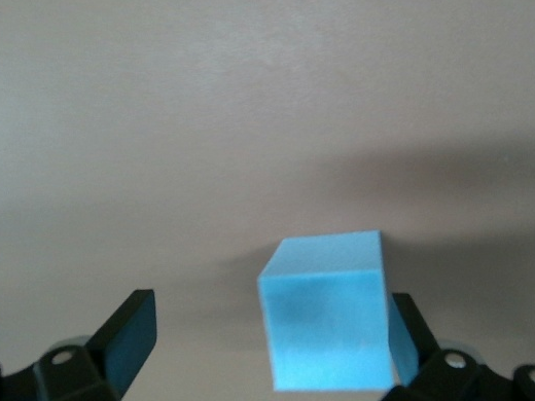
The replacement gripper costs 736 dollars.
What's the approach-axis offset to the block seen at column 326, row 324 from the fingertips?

Around 14 mm.

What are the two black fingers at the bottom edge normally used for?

Gripping and holding objects

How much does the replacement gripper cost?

The replacement gripper costs 736 dollars.

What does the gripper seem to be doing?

Picking up or placing a block

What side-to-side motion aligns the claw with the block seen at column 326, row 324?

Right: 22 mm.

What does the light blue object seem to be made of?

Foam, by the look of it

